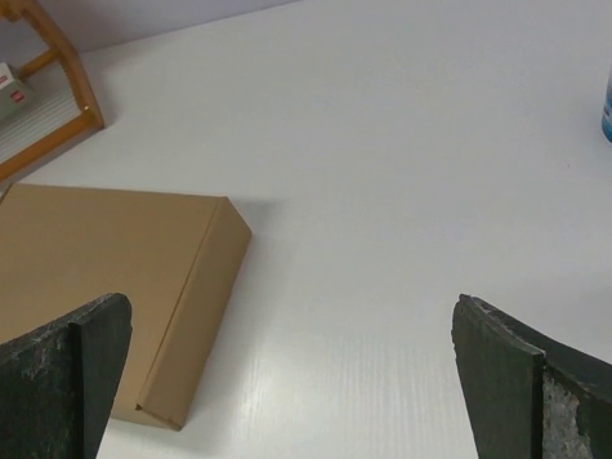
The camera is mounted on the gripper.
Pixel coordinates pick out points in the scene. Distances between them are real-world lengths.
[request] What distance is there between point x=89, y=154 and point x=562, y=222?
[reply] Approximately 50.9 cm.
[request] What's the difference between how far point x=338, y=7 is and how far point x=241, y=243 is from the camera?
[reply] Approximately 15.3 cm.
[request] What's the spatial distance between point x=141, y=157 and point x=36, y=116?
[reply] Approximately 19.6 cm.
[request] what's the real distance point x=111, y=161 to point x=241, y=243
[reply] Approximately 22.7 cm.
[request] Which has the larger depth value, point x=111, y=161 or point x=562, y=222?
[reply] Point x=111, y=161.
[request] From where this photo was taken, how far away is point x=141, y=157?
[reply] Approximately 62.2 cm.
